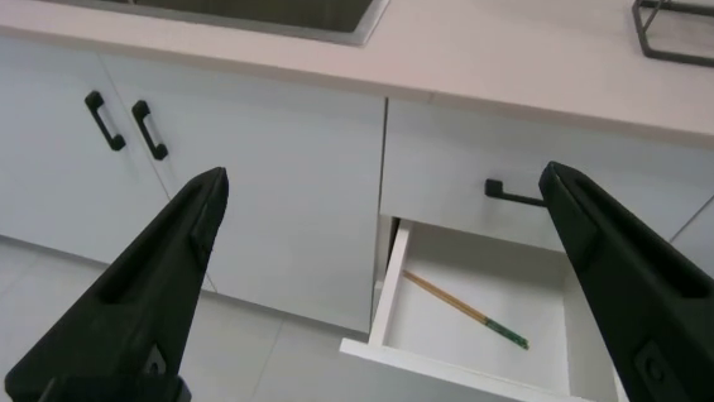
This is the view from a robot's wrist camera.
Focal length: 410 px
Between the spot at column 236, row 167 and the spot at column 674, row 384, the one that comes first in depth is the spot at column 674, row 384.
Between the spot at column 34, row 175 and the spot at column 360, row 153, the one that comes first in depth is the spot at column 360, row 153.
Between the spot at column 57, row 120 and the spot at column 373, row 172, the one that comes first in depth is the spot at column 373, row 172.
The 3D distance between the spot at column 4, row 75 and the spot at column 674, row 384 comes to 85.4 centimetres.
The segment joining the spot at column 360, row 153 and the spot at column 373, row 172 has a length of 3.6 centimetres.
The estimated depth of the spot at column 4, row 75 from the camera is 63.4 centimetres.
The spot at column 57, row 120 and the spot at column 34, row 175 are 22.8 centimetres apart.
